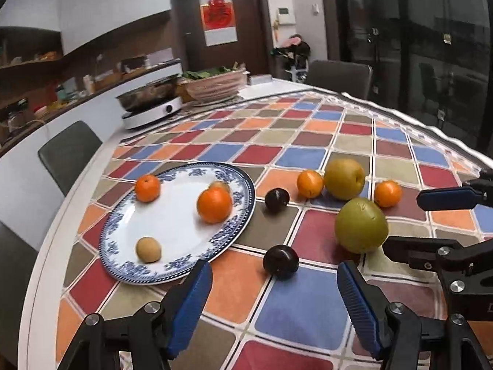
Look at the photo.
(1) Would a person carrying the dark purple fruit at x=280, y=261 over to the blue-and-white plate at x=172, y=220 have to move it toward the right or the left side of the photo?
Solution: left
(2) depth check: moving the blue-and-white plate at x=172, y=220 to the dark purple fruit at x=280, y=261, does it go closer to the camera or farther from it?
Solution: closer
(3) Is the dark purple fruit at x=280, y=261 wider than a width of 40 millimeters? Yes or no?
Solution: no
